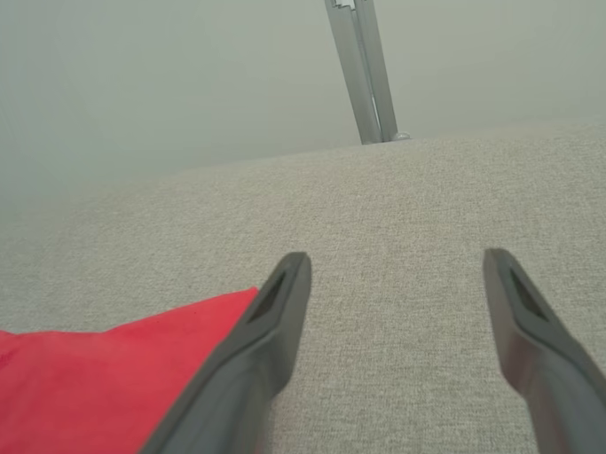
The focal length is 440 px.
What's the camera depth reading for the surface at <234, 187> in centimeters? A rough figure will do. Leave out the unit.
46
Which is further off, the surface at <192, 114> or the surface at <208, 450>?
surface at <192, 114>
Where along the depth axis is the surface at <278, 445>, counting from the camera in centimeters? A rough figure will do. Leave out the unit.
20
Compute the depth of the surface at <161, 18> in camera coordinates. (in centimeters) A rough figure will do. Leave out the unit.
80
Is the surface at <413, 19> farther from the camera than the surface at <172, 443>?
yes
